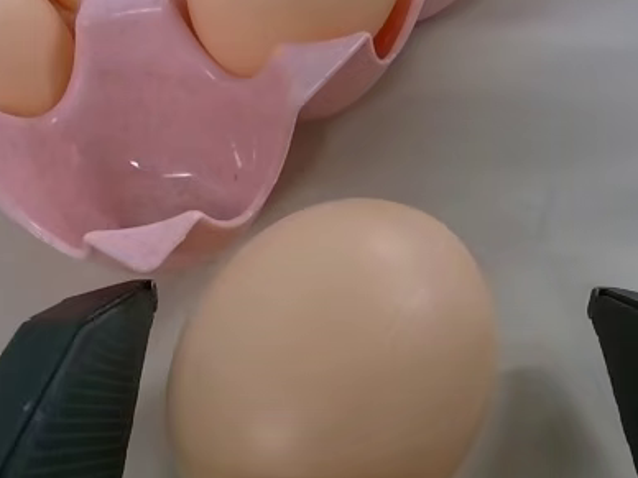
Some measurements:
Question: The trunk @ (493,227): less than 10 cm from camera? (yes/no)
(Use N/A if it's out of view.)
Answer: N/A

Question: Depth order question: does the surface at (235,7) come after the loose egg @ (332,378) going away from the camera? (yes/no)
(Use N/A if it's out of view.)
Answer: yes

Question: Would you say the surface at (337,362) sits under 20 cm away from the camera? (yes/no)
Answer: yes

